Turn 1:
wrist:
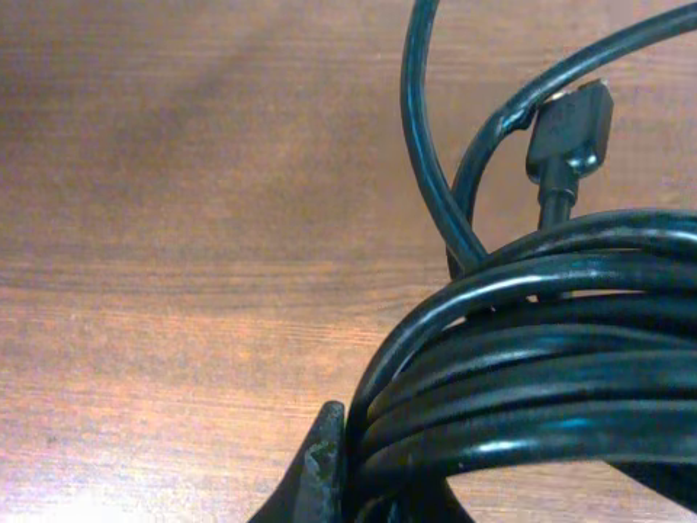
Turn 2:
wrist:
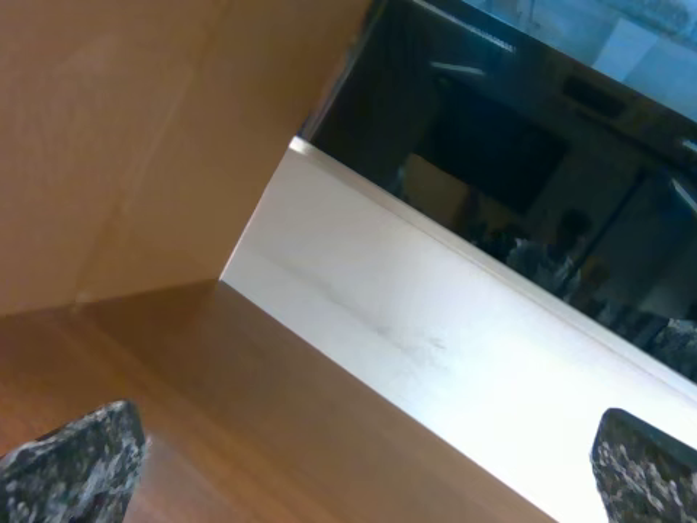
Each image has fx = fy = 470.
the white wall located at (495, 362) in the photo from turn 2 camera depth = 38.2 inches
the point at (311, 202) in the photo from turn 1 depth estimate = 12.8 inches
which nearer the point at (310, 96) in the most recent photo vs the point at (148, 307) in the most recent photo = the point at (148, 307) in the most recent photo
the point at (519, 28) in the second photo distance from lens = 38.4 inches
